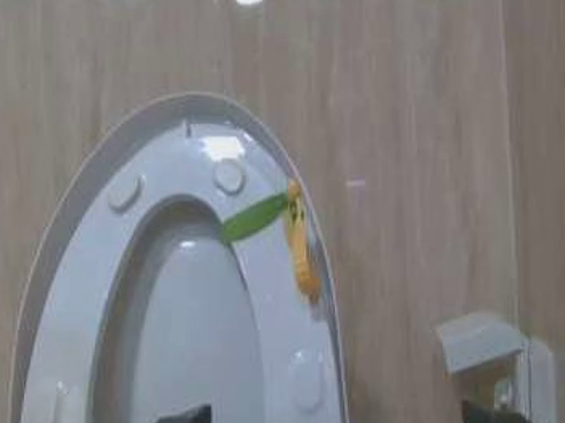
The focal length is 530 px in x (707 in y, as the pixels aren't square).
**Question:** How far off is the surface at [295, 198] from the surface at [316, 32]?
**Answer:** They're about 392 mm apart.

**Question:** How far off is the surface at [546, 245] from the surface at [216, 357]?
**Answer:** They're about 481 mm apart.

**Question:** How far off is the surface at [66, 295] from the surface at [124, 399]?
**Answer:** They're about 117 mm apart.

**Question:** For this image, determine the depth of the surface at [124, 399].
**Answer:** About 642 mm from the camera.

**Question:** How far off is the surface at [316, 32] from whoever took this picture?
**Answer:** I'd estimate 915 mm.

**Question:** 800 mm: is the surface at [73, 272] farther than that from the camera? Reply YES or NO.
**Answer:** NO

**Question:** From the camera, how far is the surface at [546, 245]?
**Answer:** Roughly 726 mm.

